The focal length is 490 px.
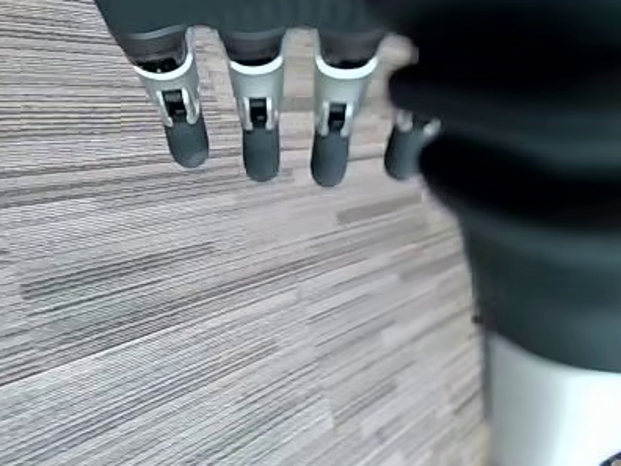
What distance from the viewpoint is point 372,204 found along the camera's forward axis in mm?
914

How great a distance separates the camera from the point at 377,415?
866mm

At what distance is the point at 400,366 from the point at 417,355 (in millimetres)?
53

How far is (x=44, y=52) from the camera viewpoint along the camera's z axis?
1.890 feet

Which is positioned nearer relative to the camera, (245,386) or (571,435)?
(571,435)

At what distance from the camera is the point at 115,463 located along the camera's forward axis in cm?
59.4

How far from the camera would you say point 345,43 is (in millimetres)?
106

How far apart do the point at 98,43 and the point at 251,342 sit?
0.45 meters

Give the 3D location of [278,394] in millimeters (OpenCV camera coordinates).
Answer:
(-49, 251, 753)

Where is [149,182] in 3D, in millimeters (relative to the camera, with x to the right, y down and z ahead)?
(-209, -65, 655)

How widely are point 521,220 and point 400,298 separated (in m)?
0.90

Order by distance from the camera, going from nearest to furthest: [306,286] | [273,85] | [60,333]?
[273,85], [60,333], [306,286]

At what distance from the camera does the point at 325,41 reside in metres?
0.11

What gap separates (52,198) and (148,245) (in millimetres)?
123

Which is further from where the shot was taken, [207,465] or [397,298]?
[397,298]

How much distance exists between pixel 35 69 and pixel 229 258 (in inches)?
12.88

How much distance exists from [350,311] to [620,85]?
2.701 ft

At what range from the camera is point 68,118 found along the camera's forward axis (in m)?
0.59

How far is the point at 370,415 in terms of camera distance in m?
0.86

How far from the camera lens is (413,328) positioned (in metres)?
0.95

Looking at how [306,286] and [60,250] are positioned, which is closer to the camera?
[60,250]

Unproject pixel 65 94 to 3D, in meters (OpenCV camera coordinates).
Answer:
(-0.283, -0.159, 0.590)

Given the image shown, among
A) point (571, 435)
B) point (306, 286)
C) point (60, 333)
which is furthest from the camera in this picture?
point (306, 286)
